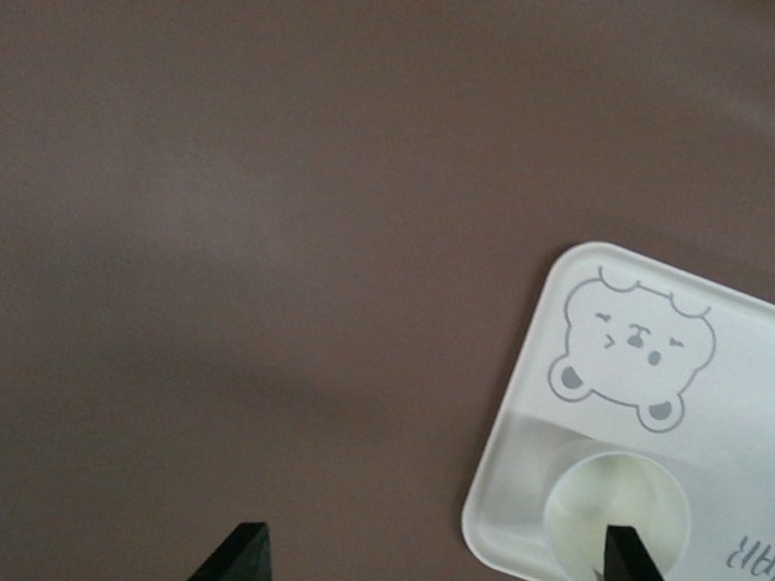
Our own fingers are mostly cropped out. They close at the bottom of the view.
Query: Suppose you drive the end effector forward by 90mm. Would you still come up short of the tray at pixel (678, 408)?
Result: yes
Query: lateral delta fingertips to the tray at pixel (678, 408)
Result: Best guess: 146mm to the right.
